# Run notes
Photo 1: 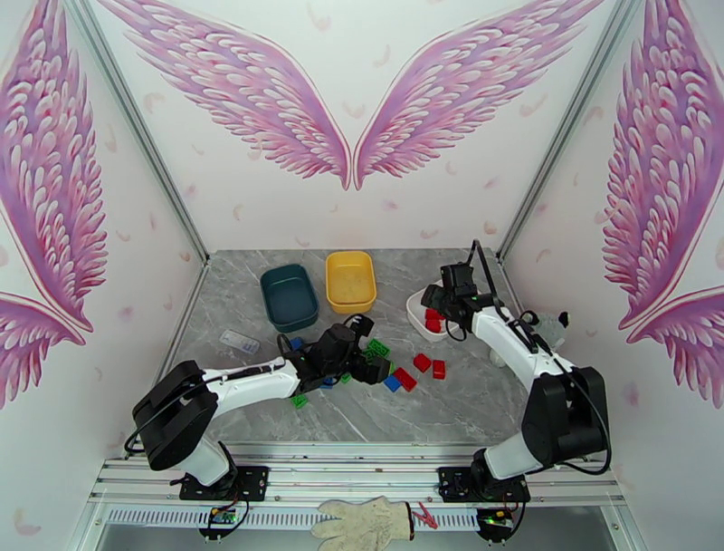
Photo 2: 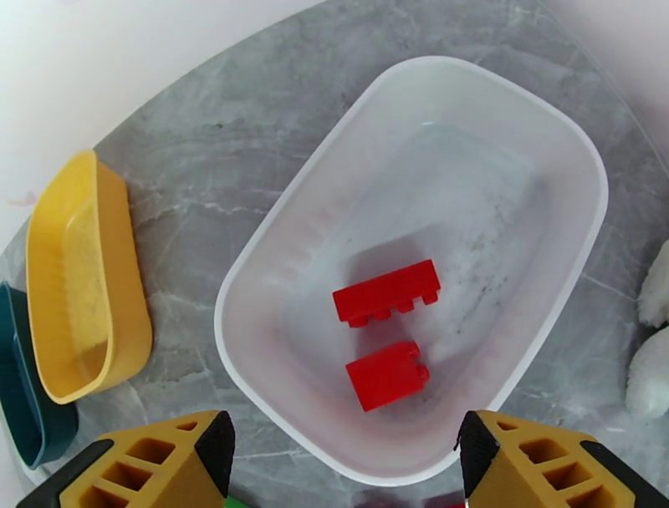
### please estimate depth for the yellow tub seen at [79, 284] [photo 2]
317 mm

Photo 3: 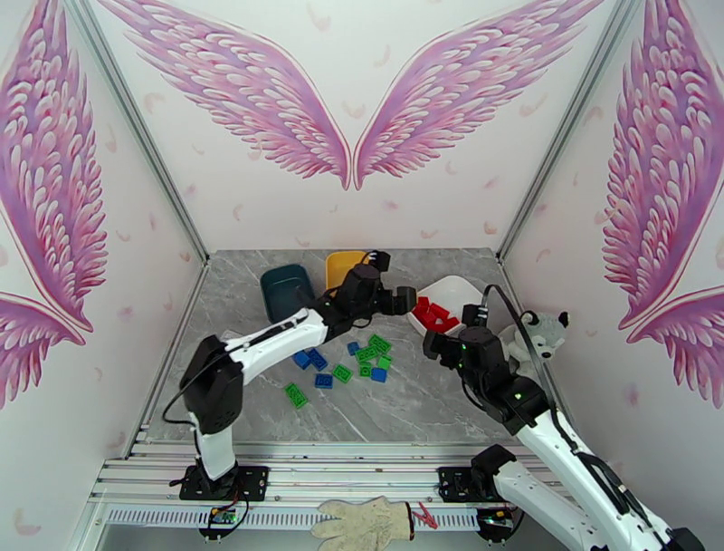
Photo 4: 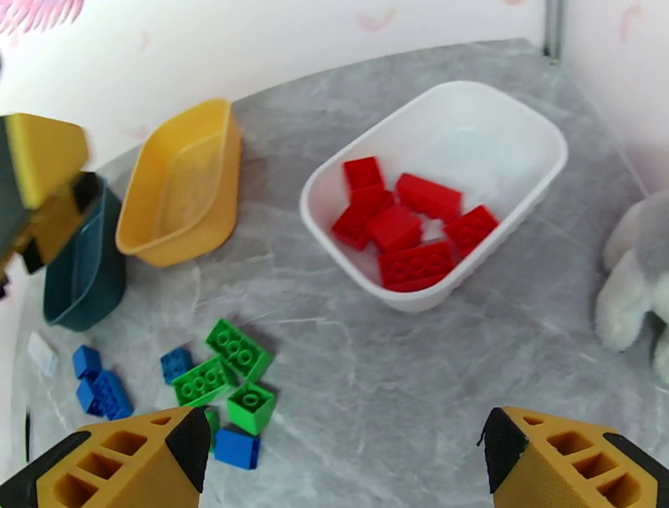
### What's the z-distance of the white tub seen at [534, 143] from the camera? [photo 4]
309 mm

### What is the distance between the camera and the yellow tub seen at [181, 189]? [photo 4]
466 mm

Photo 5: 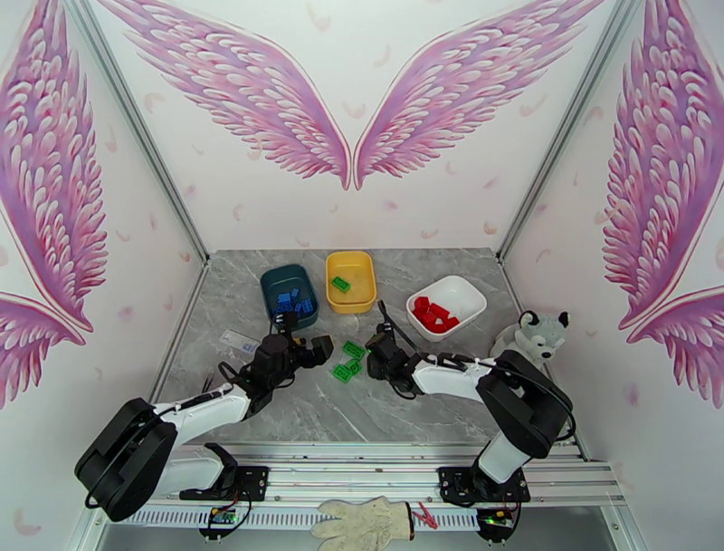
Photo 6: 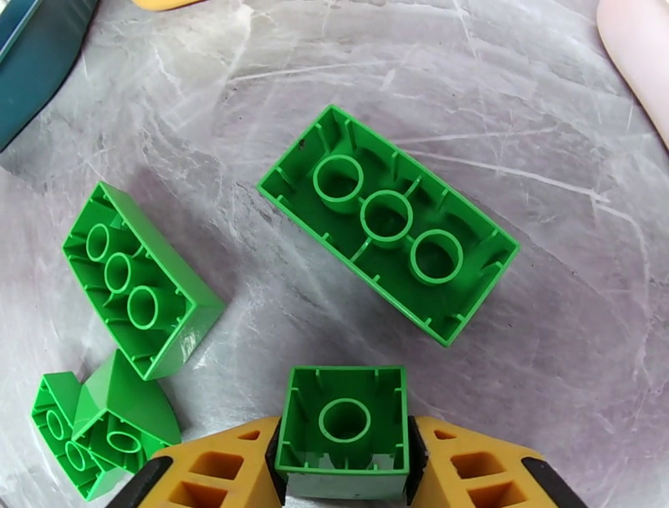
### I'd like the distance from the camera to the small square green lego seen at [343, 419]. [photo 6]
88 mm

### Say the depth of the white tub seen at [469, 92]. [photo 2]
208 mm

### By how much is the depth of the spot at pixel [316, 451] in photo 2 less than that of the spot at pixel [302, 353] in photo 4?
146 mm

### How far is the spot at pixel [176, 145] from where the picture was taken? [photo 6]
123 mm

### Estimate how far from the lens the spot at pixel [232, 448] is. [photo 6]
69 mm

